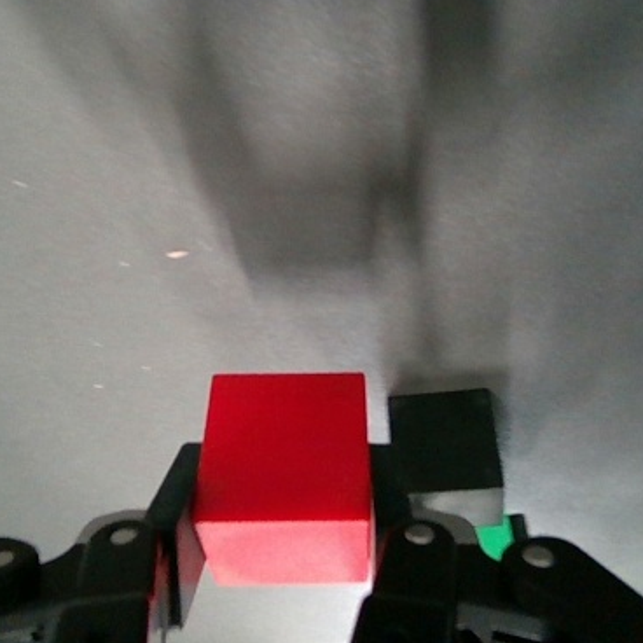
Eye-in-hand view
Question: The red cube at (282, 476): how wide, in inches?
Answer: 1.3 in

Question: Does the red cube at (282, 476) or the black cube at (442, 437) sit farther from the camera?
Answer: The black cube

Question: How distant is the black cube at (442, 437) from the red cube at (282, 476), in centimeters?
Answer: 9.6 cm

